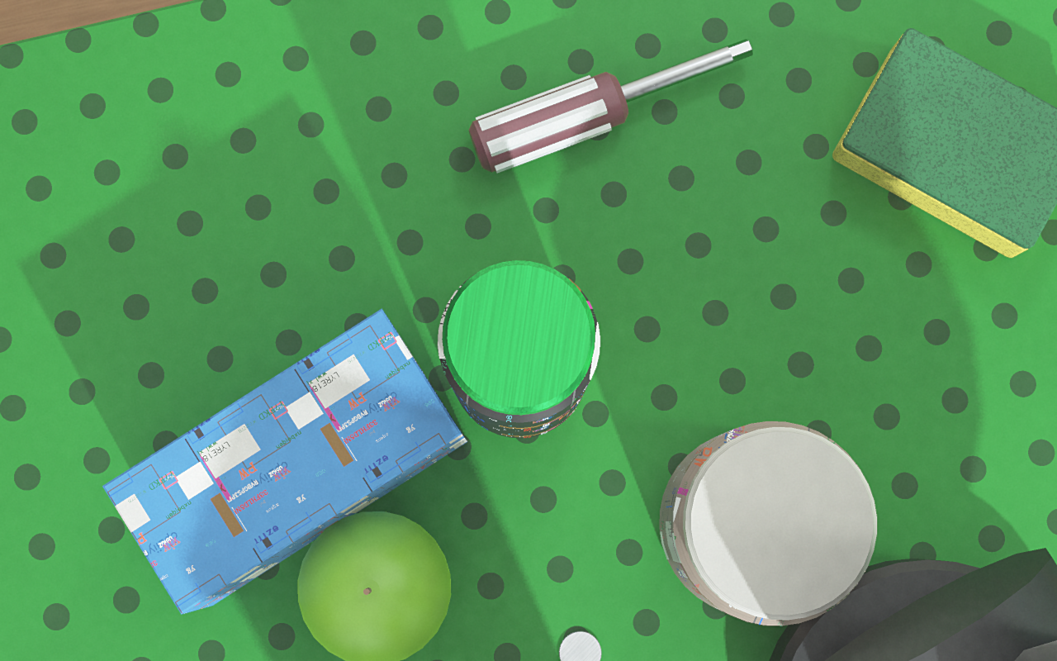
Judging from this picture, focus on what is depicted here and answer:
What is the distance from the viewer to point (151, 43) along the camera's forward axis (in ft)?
2.638

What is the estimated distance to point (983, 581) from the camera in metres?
0.645

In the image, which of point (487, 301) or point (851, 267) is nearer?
point (487, 301)

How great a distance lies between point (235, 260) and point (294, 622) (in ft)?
0.538

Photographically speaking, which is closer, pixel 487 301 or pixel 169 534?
pixel 487 301

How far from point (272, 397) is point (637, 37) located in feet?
0.790

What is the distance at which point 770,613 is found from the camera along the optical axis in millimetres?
680

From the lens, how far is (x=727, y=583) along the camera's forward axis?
2.236 feet

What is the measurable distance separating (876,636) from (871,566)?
0.109m

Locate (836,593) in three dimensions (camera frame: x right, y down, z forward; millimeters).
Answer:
(120, 102, 681)

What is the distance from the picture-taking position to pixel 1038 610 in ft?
1.945

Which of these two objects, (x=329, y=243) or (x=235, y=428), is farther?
(x=329, y=243)

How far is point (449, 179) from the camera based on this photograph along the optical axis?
0.798 m

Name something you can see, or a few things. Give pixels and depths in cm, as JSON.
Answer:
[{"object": "box", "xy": [284, 464], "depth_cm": 71.1}, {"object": "screwdriver", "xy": [578, 111], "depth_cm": 77.5}]

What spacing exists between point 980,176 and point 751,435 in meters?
0.173

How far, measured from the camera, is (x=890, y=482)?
2.571ft

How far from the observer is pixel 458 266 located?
2.603 feet

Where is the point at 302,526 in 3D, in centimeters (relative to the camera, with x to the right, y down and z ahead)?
(-9.1, 7.9, 70.8)
